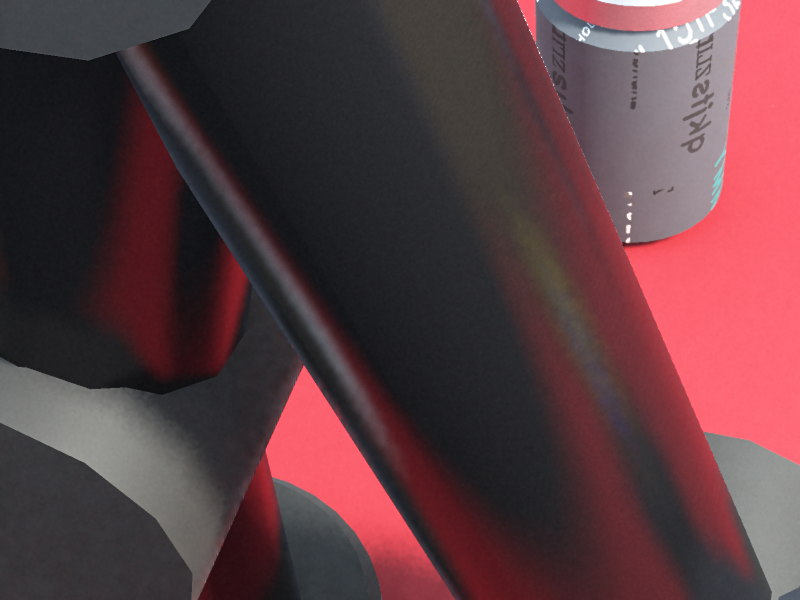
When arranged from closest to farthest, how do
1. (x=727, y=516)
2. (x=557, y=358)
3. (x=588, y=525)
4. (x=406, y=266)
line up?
1. (x=406, y=266)
2. (x=557, y=358)
3. (x=588, y=525)
4. (x=727, y=516)

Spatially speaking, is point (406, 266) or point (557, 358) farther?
point (557, 358)

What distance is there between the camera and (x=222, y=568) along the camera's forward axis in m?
0.42

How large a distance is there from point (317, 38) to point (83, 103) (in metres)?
0.05

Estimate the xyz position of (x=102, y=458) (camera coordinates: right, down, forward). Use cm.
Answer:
(-6.4, 3.4, 33.9)

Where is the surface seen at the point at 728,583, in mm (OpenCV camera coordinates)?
(77, 66, 366)

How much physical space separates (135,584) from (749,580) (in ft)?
0.48

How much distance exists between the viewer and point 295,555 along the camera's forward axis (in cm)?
50.8

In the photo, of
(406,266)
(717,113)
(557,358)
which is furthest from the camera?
(717,113)

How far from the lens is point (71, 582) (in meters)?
0.38

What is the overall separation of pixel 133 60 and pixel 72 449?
10.6cm

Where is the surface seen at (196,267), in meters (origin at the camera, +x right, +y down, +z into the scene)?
(-0.043, -0.007, 0.326)

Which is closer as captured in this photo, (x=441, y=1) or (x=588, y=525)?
(x=441, y=1)

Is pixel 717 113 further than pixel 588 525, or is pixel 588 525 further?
pixel 717 113

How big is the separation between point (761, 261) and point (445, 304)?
36.4 centimetres

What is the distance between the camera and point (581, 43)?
1.849ft

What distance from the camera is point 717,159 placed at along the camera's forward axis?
2.027 ft

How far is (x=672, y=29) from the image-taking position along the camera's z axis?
556 mm

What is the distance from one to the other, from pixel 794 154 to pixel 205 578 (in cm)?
38.0

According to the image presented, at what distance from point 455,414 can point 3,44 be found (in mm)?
115

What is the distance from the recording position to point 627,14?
0.55 m

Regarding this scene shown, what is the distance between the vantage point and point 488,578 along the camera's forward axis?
13.63 inches

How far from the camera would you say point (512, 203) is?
0.28 m
